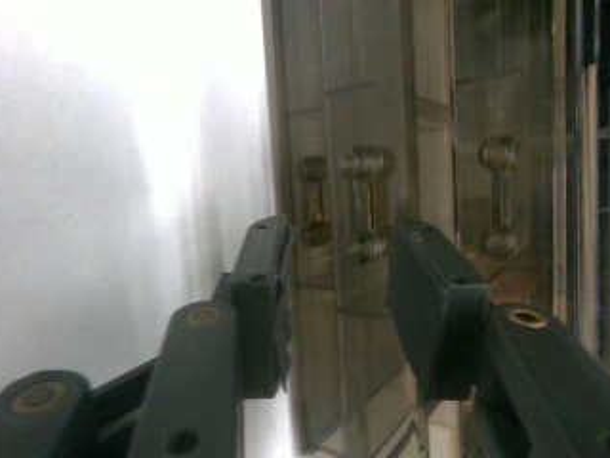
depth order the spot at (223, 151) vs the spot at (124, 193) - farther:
the spot at (223, 151)
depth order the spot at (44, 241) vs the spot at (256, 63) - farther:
the spot at (256, 63)
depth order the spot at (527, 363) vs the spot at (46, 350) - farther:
the spot at (46, 350)
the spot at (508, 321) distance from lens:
70 mm
